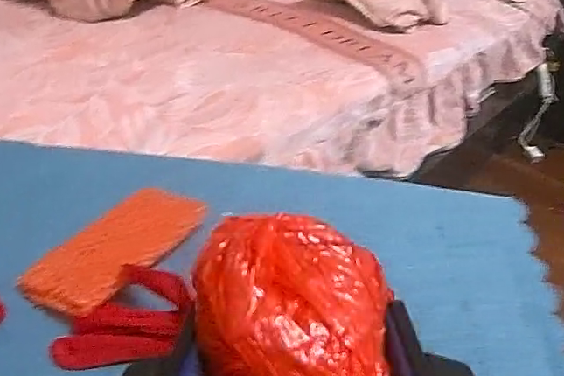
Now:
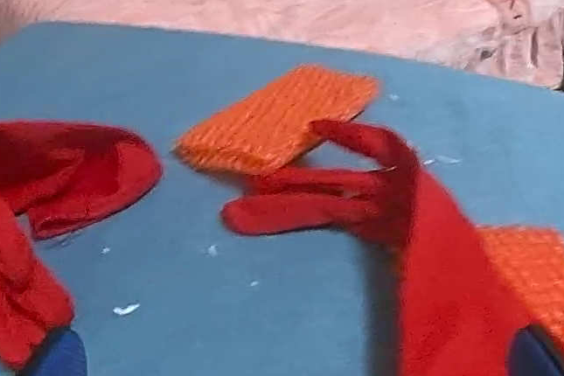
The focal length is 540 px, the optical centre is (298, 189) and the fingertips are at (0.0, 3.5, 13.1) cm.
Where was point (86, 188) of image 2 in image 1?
out of view
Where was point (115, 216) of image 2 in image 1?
out of view
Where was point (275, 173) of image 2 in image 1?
[93, 313]
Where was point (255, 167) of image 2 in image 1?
[74, 310]
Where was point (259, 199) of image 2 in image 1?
[80, 338]
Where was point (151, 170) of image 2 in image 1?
out of view
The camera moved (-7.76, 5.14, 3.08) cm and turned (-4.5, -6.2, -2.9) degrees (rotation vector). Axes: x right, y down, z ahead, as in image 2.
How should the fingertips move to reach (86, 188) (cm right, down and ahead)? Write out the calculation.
In image 1: out of view, so can't triangulate
Depth ≈ 26.2 cm
Right of the camera ≈ -10.9 cm
Down from the camera ≈ 0.0 cm
From the fingertips = (right, down, depth) − fingertips = (-10.9, 0.0, 26.2) − (0.0, 3.5, 13.1) = (-10.9, -3.5, 13.1) cm
Between the fingers? no
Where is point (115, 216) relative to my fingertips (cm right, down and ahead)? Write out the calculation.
In image 1: out of view, so can't triangulate
Depth ≈ 26.4 cm
Right of the camera ≈ -9.3 cm
Down from the camera ≈ 1.4 cm
From the fingertips = (right, down, depth) − fingertips = (-9.3, 1.4, 26.4) − (0.0, 3.5, 13.1) = (-9.3, -2.1, 13.3) cm
Between the fingers? no
